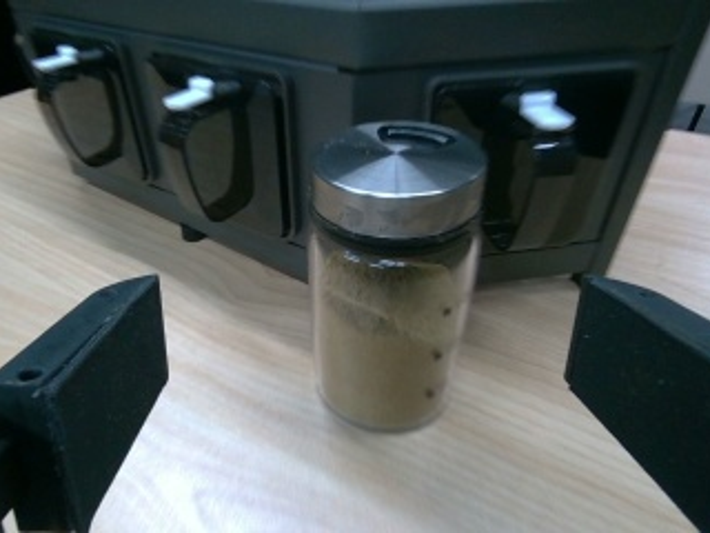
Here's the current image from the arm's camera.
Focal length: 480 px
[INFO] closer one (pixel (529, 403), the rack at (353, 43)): rack at (353, 43)
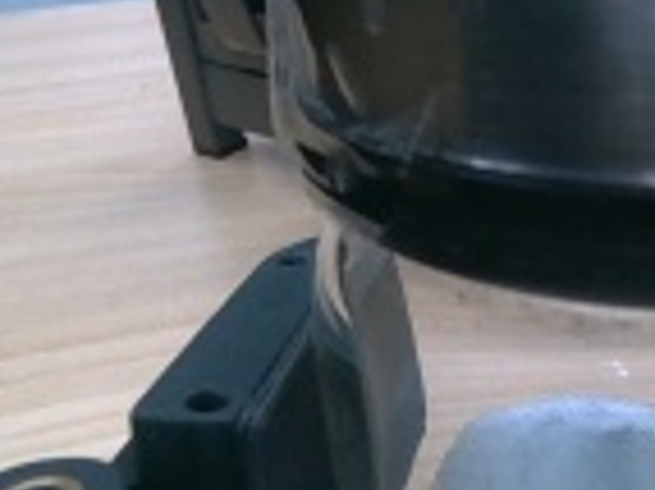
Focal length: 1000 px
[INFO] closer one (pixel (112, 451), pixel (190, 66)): pixel (112, 451)
